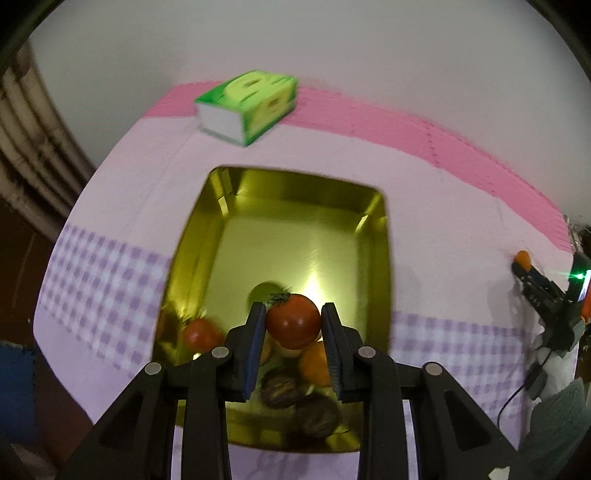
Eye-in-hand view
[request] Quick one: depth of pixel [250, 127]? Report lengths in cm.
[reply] It's 26.4 cm away.
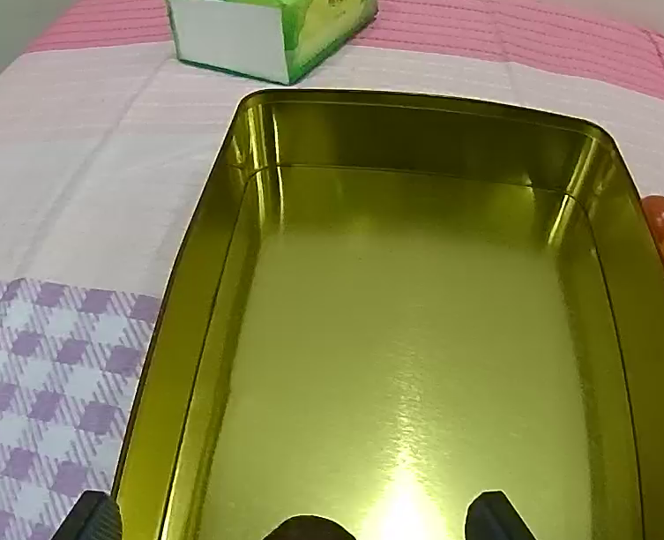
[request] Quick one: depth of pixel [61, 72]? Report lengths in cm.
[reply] It's 37.4 cm away.
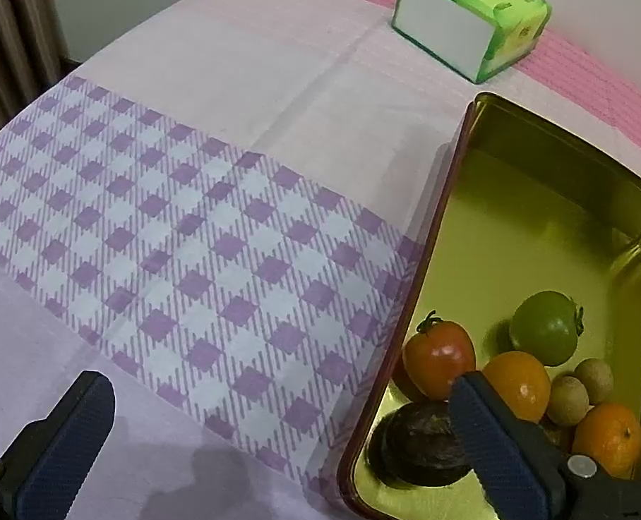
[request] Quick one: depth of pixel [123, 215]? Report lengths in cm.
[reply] It's 21.4 cm away.
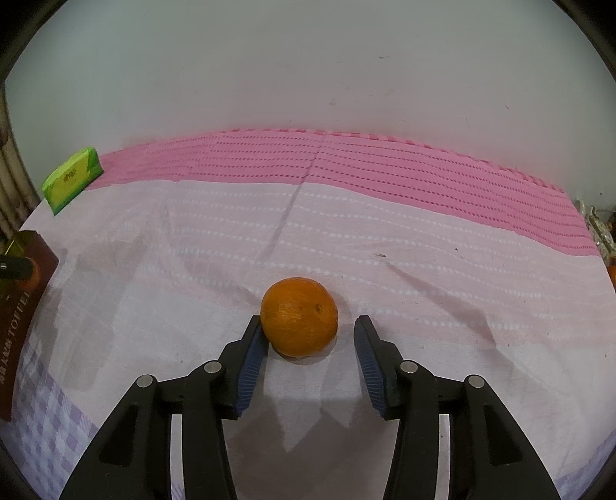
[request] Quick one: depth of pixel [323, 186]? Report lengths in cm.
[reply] It's 20.8 cm away.
